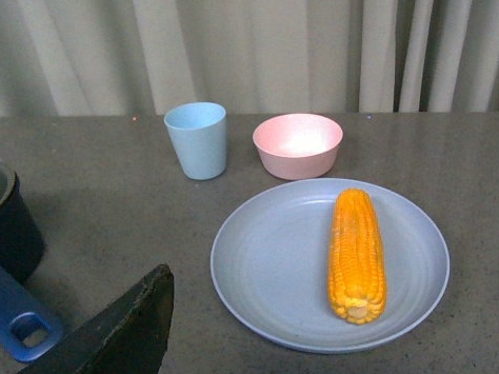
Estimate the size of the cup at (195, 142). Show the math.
True span ≈ 10.2 cm
Edges: (195, 102), (195, 179)
Span in the image = 179 − 102 = 77 px
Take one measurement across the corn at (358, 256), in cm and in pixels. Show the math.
True span ≈ 4.9 cm
Edges: (328, 256), (383, 256)
Span in the image = 383 − 328 = 55 px
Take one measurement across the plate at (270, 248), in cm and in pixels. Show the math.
True span ≈ 21.6 cm
Edges: (211, 266), (448, 266)
Span in the image = 448 − 211 = 237 px
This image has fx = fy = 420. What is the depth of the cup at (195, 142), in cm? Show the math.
Distance from the camera = focal length × true span / span in the image = 420 × 10.2 / 77 = 55.6 cm
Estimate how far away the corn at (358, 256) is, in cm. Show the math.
Distance from the camera = focal length × true span / span in the image = 420 × 4.9 / 55 = 37.4 cm
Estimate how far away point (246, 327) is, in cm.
35.8
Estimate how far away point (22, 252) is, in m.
0.400
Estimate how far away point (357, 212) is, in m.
0.415
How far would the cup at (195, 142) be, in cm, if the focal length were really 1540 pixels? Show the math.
Distance from the camera = focal length × true span / span in the image = 1540 × 10.2 / 77 = 204.0 cm
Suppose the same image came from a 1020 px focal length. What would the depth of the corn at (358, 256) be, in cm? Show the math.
Distance from the camera = focal length × true span / span in the image = 1020 × 4.9 / 55 = 90.9 cm
